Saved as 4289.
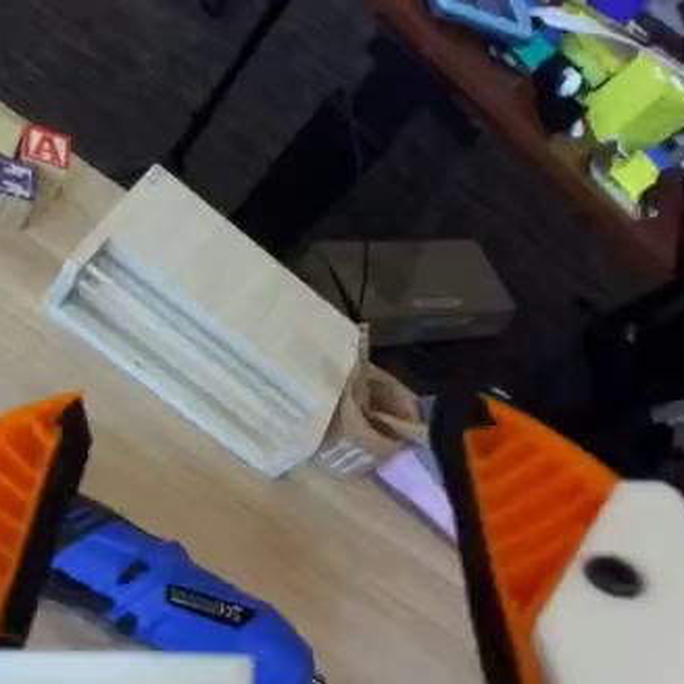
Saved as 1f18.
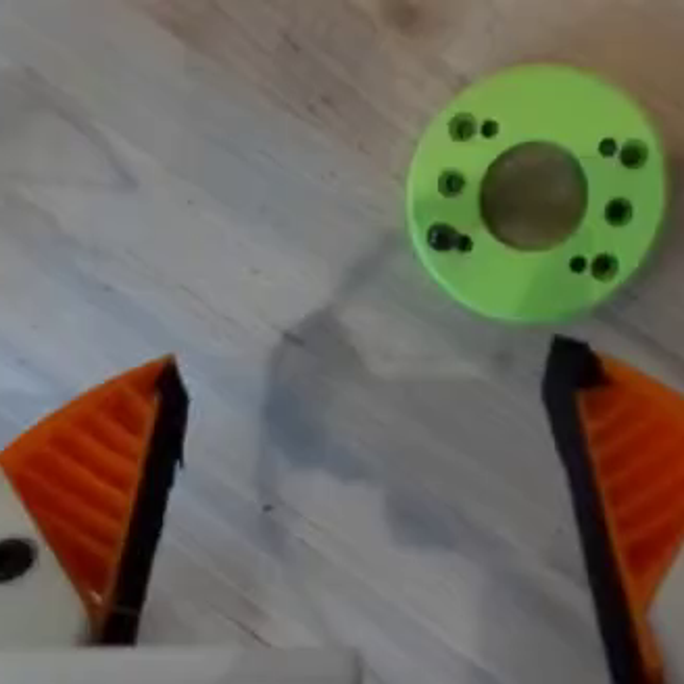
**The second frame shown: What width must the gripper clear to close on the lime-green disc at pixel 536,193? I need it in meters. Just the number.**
0.092

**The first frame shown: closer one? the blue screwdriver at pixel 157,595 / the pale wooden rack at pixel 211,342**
blue screwdriver

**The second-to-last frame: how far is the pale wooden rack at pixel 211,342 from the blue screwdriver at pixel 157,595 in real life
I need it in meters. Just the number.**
0.164

